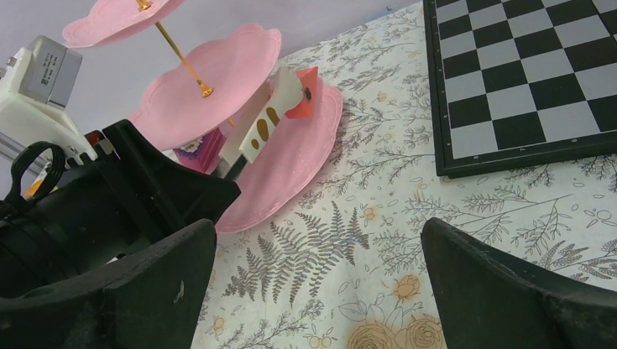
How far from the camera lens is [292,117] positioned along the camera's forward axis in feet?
1.402

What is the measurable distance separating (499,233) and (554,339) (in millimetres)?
236

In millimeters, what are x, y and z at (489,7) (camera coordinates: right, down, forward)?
(208, -192, 411)

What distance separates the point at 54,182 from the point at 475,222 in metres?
0.307

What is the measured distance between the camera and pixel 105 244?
226 mm

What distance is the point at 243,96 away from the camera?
359 millimetres

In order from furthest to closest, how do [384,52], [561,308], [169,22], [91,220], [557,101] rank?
[169,22] > [384,52] > [557,101] > [91,220] > [561,308]

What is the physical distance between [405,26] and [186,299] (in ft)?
1.600

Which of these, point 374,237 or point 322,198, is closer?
point 374,237

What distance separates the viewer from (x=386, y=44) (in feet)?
1.631

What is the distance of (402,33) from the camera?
49.4 cm

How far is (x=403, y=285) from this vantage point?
0.286m

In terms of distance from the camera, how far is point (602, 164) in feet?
0.886

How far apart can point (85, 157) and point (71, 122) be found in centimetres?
2.3

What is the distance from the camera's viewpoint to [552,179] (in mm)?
281

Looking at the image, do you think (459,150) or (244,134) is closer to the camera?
(459,150)

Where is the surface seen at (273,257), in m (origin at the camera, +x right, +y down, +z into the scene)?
(-0.035, 0.083, 0.364)

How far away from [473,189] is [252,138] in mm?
205

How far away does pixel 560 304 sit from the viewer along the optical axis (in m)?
0.063

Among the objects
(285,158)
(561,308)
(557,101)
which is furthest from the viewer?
(285,158)

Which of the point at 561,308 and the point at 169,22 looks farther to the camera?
the point at 169,22

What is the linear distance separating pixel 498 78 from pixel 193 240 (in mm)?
330

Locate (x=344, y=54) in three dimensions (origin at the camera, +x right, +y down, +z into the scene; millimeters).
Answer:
(53, -175, 529)
